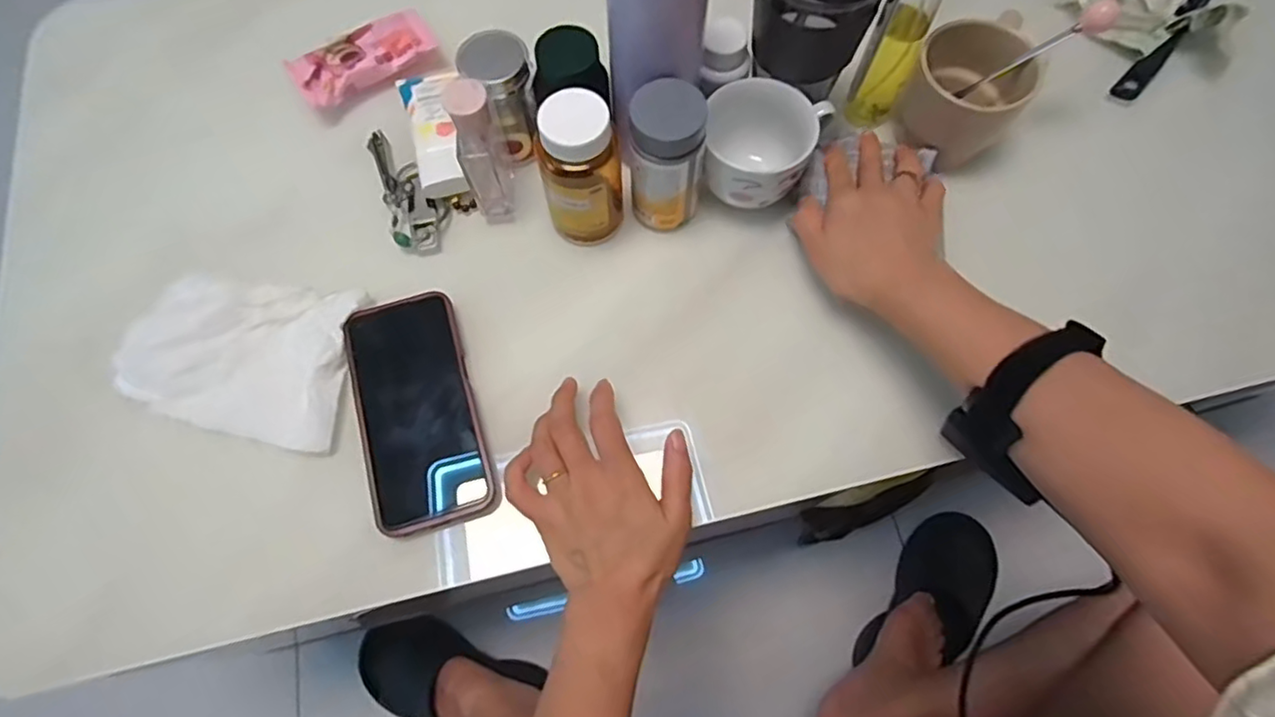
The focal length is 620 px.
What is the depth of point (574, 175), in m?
0.41
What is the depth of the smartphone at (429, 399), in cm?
43.1
